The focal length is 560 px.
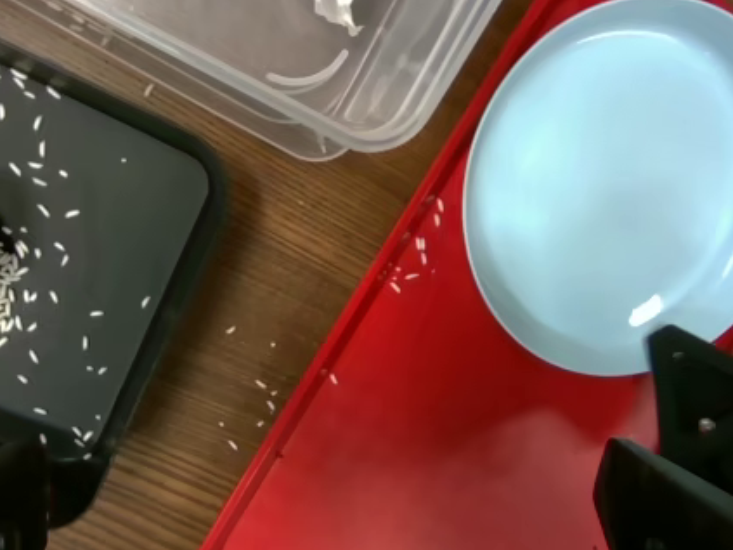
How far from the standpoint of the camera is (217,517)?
293 mm

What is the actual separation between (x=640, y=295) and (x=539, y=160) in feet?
0.317

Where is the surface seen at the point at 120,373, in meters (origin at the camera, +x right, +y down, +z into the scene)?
(-0.120, 0.048, 0.266)

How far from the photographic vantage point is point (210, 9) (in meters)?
0.239

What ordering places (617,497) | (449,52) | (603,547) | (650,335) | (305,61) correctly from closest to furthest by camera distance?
(617,497), (449,52), (305,61), (650,335), (603,547)

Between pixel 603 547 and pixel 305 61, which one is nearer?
pixel 305 61

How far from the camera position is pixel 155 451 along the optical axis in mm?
280

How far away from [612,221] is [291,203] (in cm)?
16.7

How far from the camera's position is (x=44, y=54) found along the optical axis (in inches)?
9.09

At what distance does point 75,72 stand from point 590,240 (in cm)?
26.1

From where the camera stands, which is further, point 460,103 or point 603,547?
point 603,547

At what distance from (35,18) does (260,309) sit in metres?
0.162

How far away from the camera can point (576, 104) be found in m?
0.281

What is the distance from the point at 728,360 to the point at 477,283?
118mm

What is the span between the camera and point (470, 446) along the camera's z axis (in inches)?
12.43

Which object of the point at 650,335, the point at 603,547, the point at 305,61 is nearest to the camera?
the point at 305,61

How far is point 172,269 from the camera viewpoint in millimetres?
260

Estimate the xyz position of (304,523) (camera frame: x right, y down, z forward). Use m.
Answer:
(-0.034, 0.134, 0.304)

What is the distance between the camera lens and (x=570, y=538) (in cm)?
34.4

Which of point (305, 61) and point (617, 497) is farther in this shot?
point (305, 61)

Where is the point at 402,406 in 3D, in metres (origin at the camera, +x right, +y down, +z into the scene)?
(0.019, 0.070, 0.302)

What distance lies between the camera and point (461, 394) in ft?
1.009

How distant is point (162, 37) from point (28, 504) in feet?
0.689
